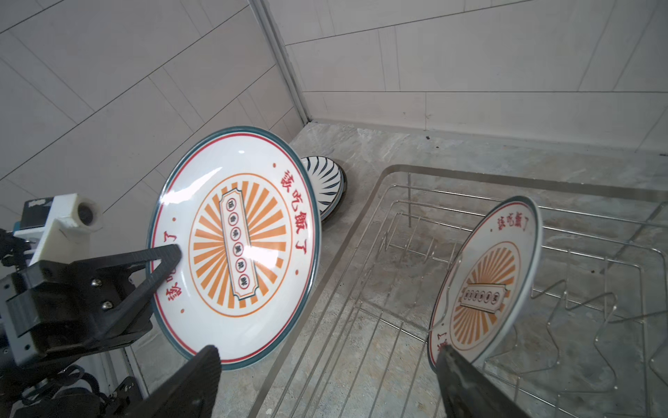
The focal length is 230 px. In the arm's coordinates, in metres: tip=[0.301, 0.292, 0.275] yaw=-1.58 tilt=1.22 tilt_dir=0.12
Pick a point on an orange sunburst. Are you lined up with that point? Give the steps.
Orange sunburst: at (268, 235)
Spot straight below the gripper: (401, 417)
Error right in the image ≈ -0.058 m
Error up in the image ≈ 0.092 m
Image right, in the arm's axes = (cos(yaw), sin(yaw)) = (cos(-1.58), sin(-1.58)) = (-0.009, -1.000)
Image up, in the arm's axes = (-sin(yaw), cos(yaw)) = (1.000, -0.009)
Move = error right × image right + error up × image up = -0.058 × (-0.009, -1.000) + 0.092 × (1.000, -0.009) = (0.093, 0.057) m
Target = tip + move = (0.301, 0.292) + (0.093, 0.057) = (0.394, 0.349) m
Length of the move = √(0.093² + 0.057²) = 0.109 m
Lined up (within 0.02 m)? 0.109 ≥ 0.02, so no
